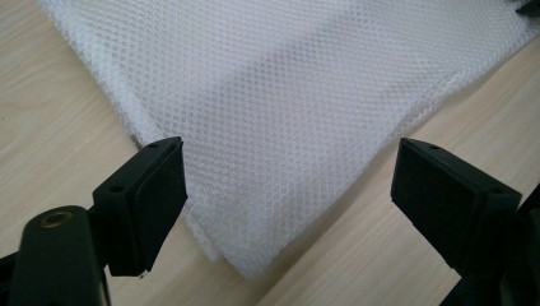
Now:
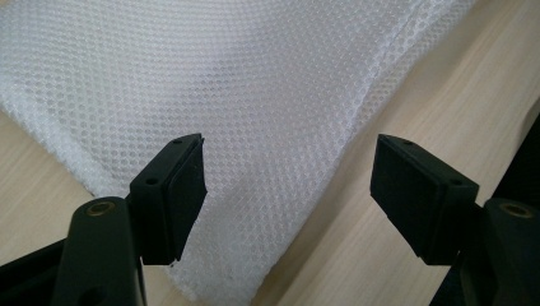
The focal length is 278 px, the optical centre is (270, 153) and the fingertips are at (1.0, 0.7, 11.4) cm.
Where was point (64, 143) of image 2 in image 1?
[127, 97]
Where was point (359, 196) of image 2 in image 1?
[379, 202]
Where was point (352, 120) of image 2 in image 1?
[386, 133]
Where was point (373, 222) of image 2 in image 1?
[390, 226]
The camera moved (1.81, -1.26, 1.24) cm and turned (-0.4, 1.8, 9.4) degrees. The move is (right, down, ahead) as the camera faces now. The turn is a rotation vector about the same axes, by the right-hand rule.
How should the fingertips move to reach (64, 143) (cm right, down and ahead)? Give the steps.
Match in image 1: (127, 97)
Lens distortion: small
With the camera's turn undone = (127, 97) rotated by (0.4, -1.8, -9.4) degrees = (108, 119)
Parallax in x = 108 - 64 = 44 px
Pixels from centre = 108 - 270 = -162 px
Depth = (focal length * move right - pixels from centre * move ahead) / parallax = (278 * 1.81 - (-162) * 1.24) / 44 = (503.18 - (-200.88)) / 44 = 704.06 / 44 = 16.0 cm
Right of the camera = (x - centre x) * depth / focal length = (64 - 270) * 16.0 / 278 = -11.9 cm
Down from the camera = (y - centre y) * depth / focal length = (143 - 153) * 16.0 / 278 = -0.6 cm
From the fingertips = (right, down, depth) - fingertips = (-11.9, -0.6, 16.0) - (1.0, 0.7, 11.4) = (-12.9, -1.3, 4.6) cm
Between the fingers? no
